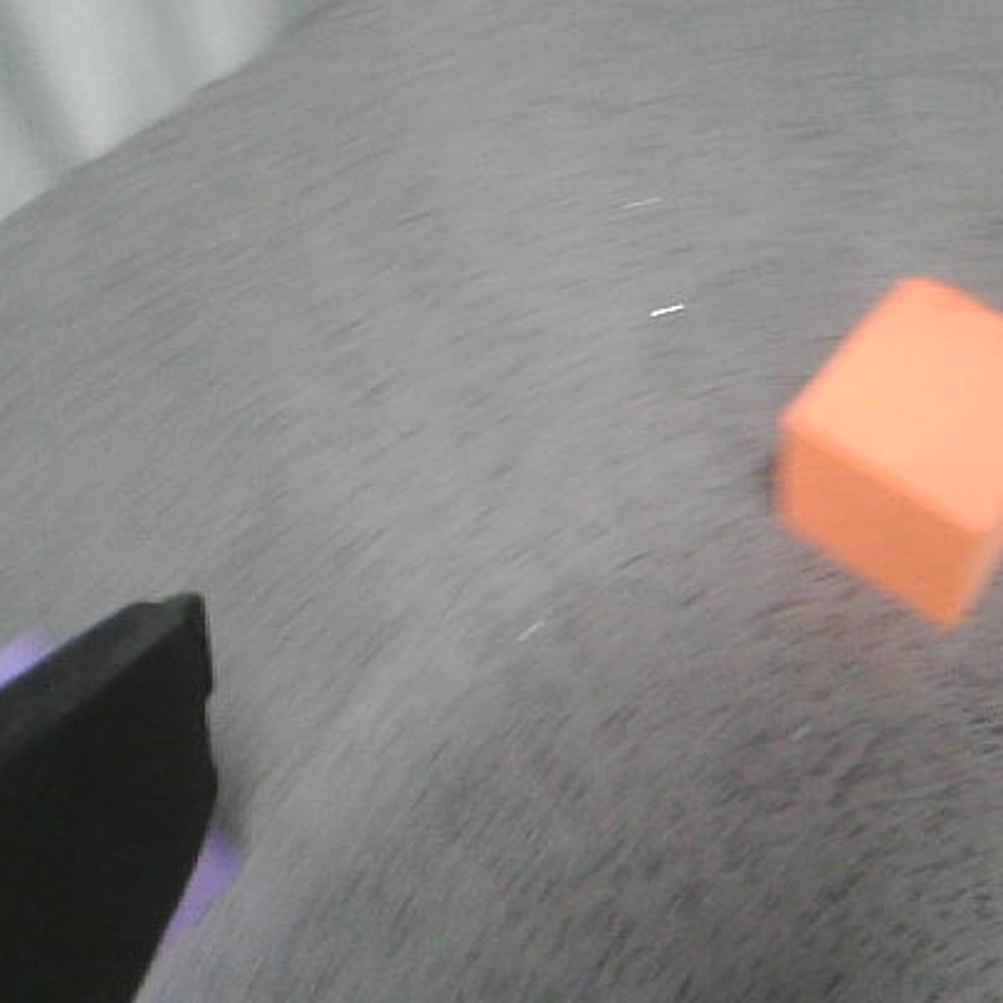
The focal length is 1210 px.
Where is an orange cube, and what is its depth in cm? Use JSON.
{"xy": [927, 445], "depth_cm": 30.2}
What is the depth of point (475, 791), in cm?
32.7
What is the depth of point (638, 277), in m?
0.424
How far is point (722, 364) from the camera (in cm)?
40.2
